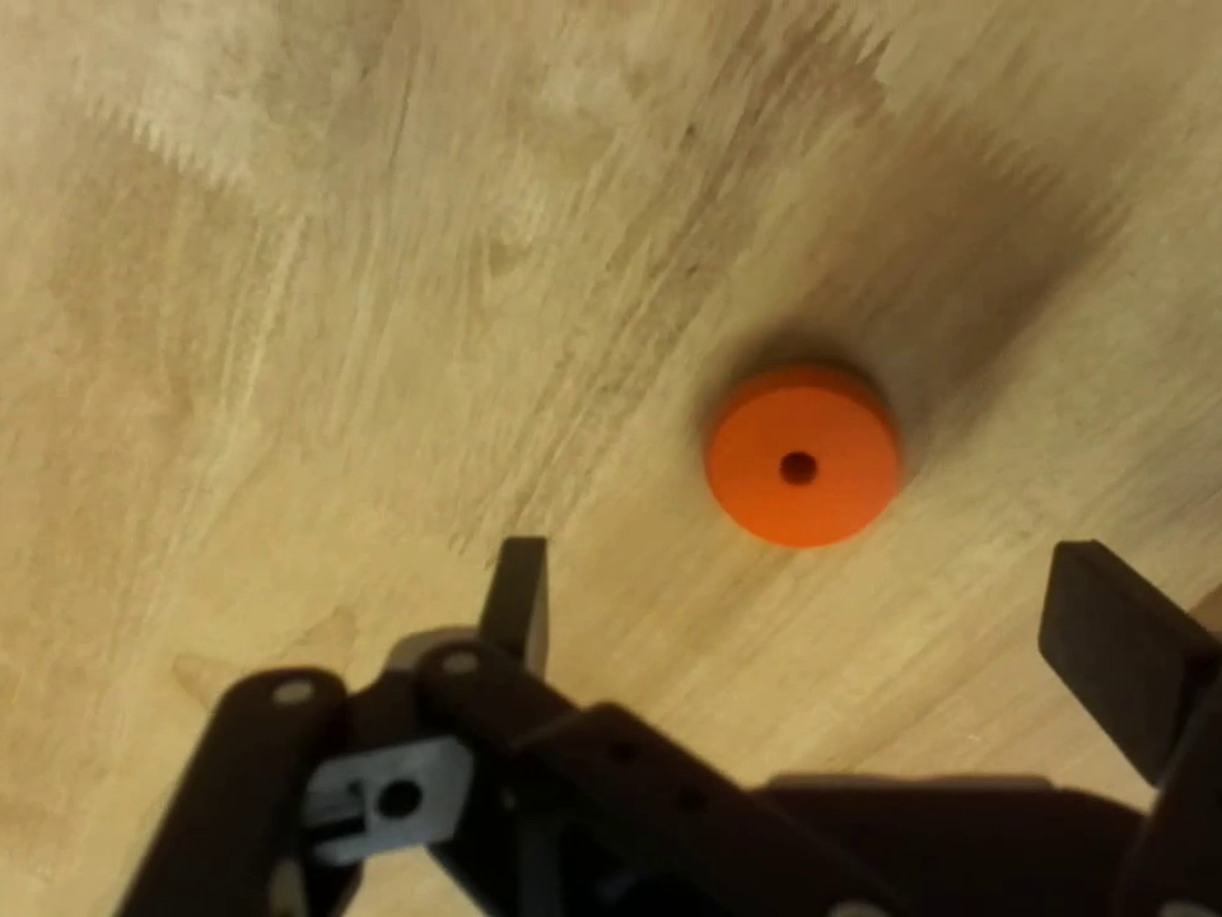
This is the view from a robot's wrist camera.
**Question:** Taking depth into account, what's the distance between the orange disc @ (801,511) and the wooden table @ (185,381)?
[a] 597 millimeters
[b] 286 millimeters
[c] 137 millimeters
**Answer:** c

**Question:** I need the width of the orange disc.
[a] 36 millimeters
[b] 211 millimeters
[c] 117 millimeters
[d] 65 millimeters
**Answer:** a

**Question:** distance camera the wooden table
[a] 321 millimeters
[b] 133 millimeters
[c] 207 millimeters
**Answer:** c

